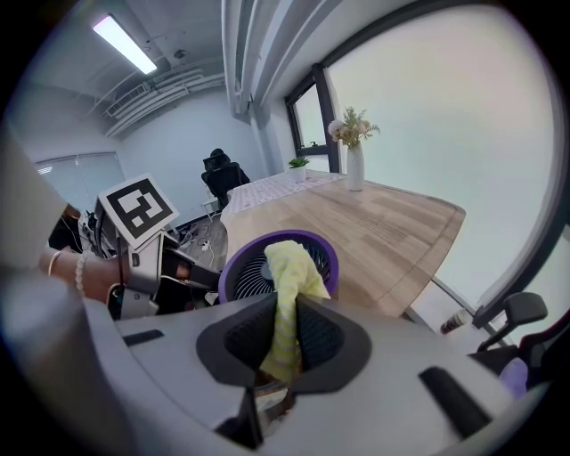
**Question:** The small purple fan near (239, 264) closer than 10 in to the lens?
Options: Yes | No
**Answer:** Yes

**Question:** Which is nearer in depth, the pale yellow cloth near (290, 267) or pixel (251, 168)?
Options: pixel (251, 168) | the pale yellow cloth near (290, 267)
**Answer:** the pale yellow cloth near (290, 267)

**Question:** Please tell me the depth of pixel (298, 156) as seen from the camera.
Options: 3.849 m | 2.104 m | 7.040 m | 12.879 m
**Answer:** 2.104 m

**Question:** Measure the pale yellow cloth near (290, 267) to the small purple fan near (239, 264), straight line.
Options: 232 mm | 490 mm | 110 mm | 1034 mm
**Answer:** 110 mm

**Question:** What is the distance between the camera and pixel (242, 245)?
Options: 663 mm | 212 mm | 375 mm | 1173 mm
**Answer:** 375 mm

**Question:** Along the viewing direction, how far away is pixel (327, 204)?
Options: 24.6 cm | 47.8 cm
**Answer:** 47.8 cm

